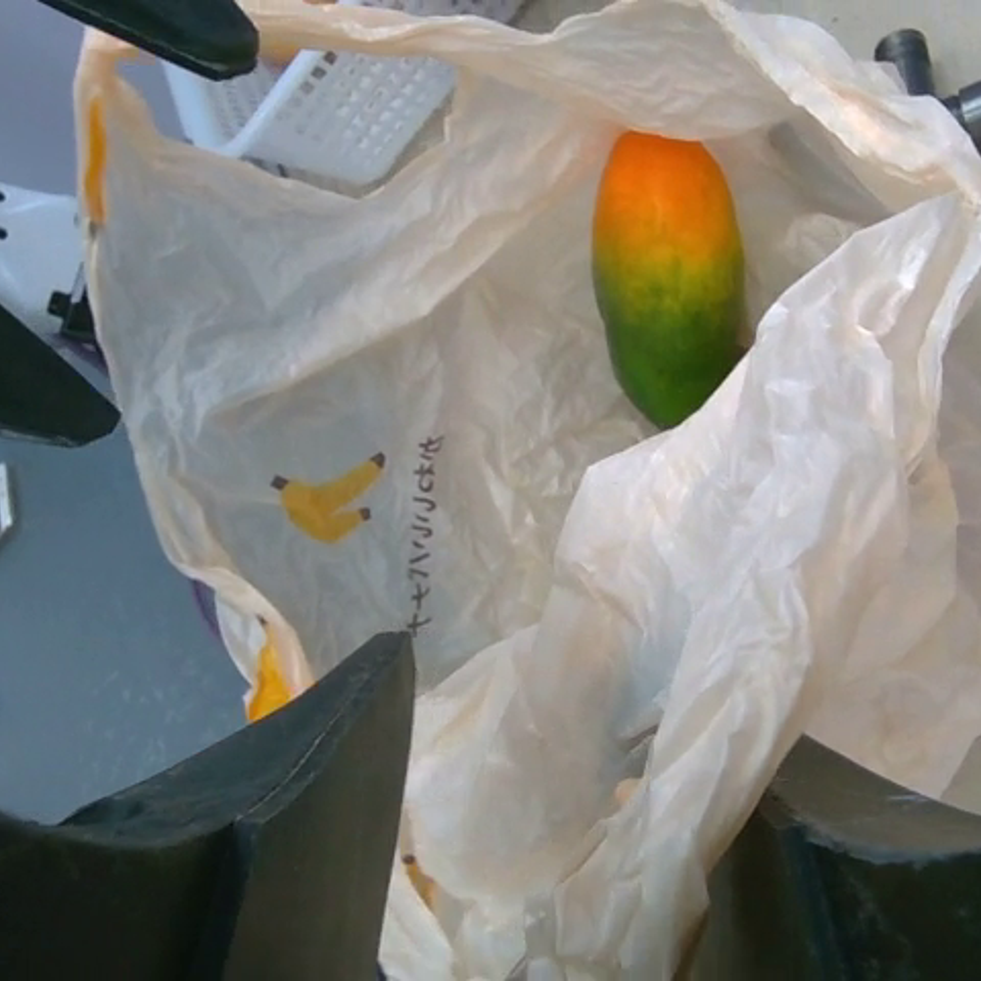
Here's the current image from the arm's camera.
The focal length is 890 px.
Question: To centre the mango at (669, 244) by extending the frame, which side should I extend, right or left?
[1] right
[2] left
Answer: 1

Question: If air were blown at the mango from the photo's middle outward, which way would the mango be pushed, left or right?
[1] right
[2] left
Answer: 1

